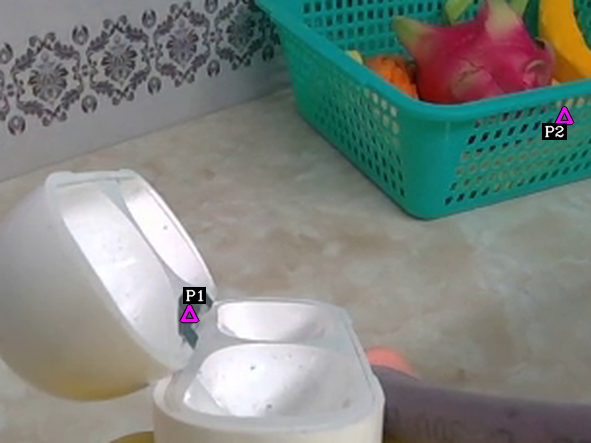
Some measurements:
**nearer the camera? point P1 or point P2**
point P1

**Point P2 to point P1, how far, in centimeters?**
47.7

